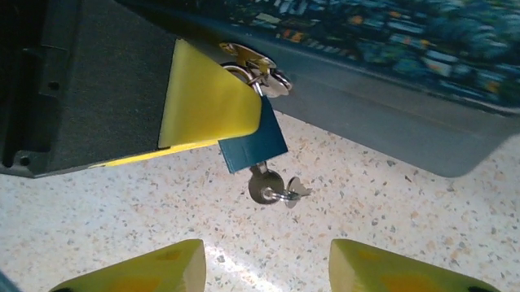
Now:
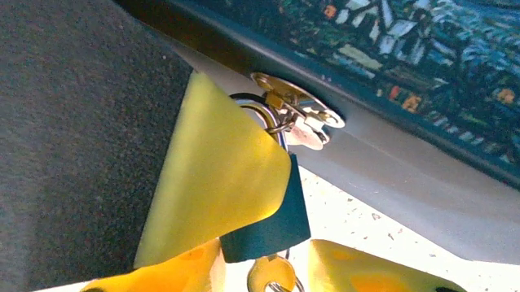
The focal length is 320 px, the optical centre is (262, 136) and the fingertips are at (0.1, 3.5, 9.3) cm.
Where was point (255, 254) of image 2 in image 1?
[248, 162]
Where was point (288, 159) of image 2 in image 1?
[257, 96]
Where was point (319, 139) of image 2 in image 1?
[284, 86]
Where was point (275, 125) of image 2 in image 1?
[250, 79]
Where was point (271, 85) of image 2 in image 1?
[234, 51]
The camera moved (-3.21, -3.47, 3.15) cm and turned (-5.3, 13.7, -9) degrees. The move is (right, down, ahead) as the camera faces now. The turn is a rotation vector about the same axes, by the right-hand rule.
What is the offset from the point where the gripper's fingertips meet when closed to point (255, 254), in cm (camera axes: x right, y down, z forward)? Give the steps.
Match in image 1: (248, 162)
Lens distortion: small
Corrected for the turn = (248, 162) rotated by (5.3, -13.7, 9) degrees = (168, 124)
Shift in y = 124 - 254 = -130 px
Pixels from centre = 124 - 136 = -12 px
Depth = (focal length * move down - pixels from centre * move ahead) / shift = (320 * (-3.47) - (-12) * 3.15) / (-130) = (-1110.4 - (-37.8)) / (-130) = -1072.6 / (-130) = 8.3 cm
Right of the camera = (x - centre x) * depth / focal length = (255 - 262) * 8.3 / 320 = -0.2 cm
Down from the camera = (y - centre y) * depth / focal length = (254 - 136) * 8.3 / 320 = 3.1 cm
From the fingertips = (right, down, depth) - fingertips = (-0.2, 3.1, 8.3) - (0.1, 3.5, 9.3) = (-0.3, -0.4, -1.0) cm
If I closed now, would that point be between the fingertips? yes
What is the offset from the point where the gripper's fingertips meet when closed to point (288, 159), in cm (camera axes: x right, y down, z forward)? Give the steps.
Match in image 1: (257, 96)
Lens distortion: small
Corrected for the turn = (257, 96) rotated by (5.3, -13.7, 9) degrees = (187, 57)
Shift in y = 57 - 159 = -102 px
Pixels from centre = 57 - 136 = -79 px
Depth = (focal length * move down - pixels from centre * move ahead) / shift = (320 * (-3.47) - (-79) * 3.15) / (-102) = (-1110.4 - (-248.85)) / (-102) = -861.55 / (-102) = 8.4 cm
Right of the camera = (x - centre x) * depth / focal length = (288 - 262) * 8.4 / 320 = 0.7 cm
Down from the camera = (y - centre y) * depth / focal length = (159 - 136) * 8.4 / 320 = 0.6 cm
From the fingertips = (right, down, depth) - fingertips = (0.7, 0.6, 8.4) - (0.1, 3.5, 9.3) = (0.6, -2.9, -0.9) cm
If I closed now, would that point be between the fingertips? no
